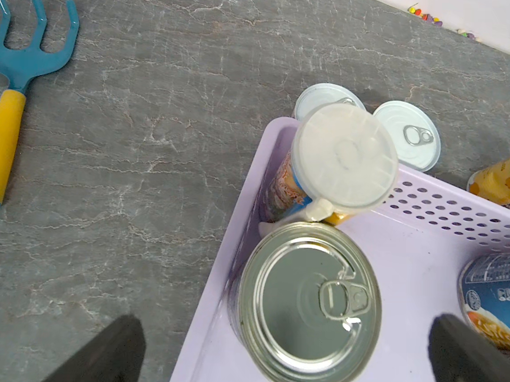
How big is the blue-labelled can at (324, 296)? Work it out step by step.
Real span: about 7.8 cm
Opposite edges: (246, 348), (371, 267)
Span in pixels = sqrt((371 - 246)^2 + (348 - 267)^2) = 149 px
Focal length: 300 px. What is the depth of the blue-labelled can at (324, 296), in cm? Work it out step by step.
Depth = focal length * real span / span in pixels = 300 * 7.8 / 149 = 15.7 cm
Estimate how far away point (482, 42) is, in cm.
50.4
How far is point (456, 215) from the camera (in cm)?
29.0
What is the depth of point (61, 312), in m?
0.238
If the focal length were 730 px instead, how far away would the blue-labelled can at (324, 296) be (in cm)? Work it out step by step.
Depth = focal length * real span / span in pixels = 730 * 7.8 / 149 = 38.2 cm
